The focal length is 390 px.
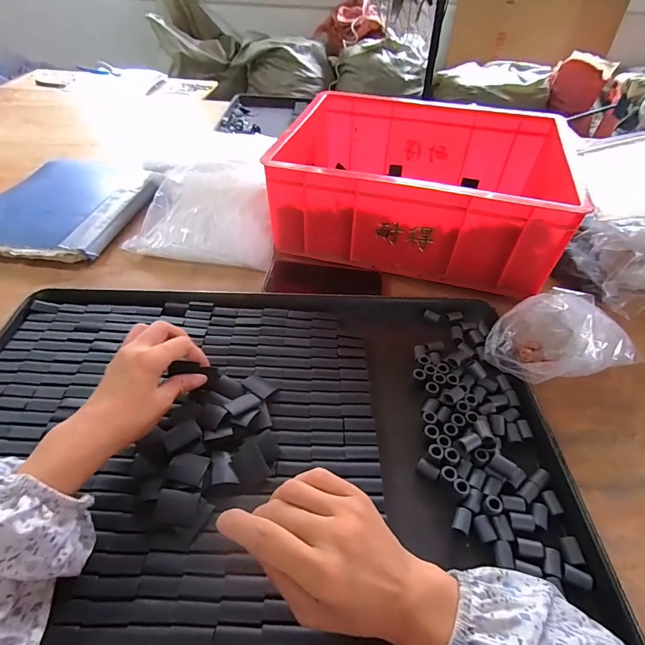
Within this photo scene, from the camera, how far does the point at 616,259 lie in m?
0.512

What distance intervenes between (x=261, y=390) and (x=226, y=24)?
2735 millimetres

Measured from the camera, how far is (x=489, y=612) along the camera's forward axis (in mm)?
241

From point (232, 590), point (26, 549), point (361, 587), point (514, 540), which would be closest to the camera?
point (361, 587)

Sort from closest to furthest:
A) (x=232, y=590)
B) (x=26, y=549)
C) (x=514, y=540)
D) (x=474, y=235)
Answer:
(x=26, y=549), (x=232, y=590), (x=514, y=540), (x=474, y=235)

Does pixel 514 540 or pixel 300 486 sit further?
pixel 514 540

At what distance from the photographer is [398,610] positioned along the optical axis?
237 mm

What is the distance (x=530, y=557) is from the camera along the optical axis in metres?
0.312

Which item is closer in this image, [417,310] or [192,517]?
[192,517]

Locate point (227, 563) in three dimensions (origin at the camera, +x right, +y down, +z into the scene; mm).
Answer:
(-74, 187, 300)

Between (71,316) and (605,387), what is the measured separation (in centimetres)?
64.1

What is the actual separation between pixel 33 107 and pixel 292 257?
969 millimetres

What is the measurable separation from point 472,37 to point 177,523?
284.7 cm

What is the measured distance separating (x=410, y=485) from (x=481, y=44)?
9.063ft

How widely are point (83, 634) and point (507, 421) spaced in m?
0.394

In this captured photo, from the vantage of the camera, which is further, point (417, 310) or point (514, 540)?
point (417, 310)

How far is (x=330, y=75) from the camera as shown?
7.263 feet

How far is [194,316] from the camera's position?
0.484m

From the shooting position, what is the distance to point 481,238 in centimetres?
49.0

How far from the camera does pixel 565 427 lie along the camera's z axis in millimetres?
410

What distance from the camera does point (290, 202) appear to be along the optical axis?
21.02 inches

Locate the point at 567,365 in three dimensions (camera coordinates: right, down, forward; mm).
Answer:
(246, 43, 386)

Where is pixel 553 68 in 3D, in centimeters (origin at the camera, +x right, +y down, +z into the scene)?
(121.7, -133.6, 202.8)
